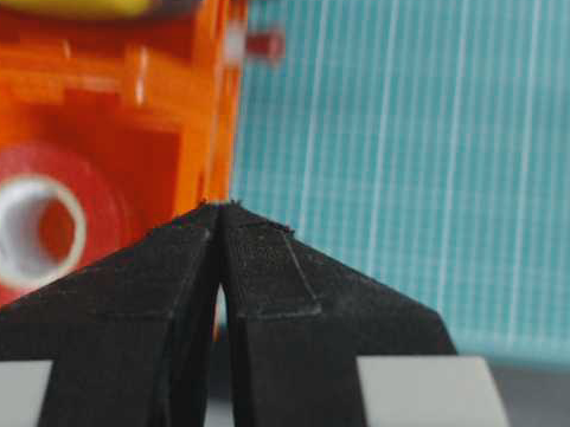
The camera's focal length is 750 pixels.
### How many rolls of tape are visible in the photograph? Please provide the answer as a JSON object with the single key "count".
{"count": 1}

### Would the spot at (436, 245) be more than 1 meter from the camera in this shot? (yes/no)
no

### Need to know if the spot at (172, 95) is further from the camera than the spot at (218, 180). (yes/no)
no

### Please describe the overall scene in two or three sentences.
Two black gripper fingers extend into view from the bottom of the photograph, above a teal surface marked with pale lines. On the left is an orange container holding a red roll with a white core, with a yellow and dark object at the top. The background is blurred.

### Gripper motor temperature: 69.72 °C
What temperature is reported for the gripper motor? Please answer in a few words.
69.72 °C

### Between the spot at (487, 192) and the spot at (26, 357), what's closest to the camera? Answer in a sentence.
Of the spot at (487, 192) and the spot at (26, 357), the camera is closer to the spot at (26, 357).

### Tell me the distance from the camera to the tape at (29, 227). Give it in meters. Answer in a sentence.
Looking through the camera, the tape at (29, 227) is about 0.280 meters away.

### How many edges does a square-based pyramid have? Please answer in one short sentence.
A square-based pyramid has eight edges.

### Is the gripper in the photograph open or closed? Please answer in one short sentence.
The gripper is closed.

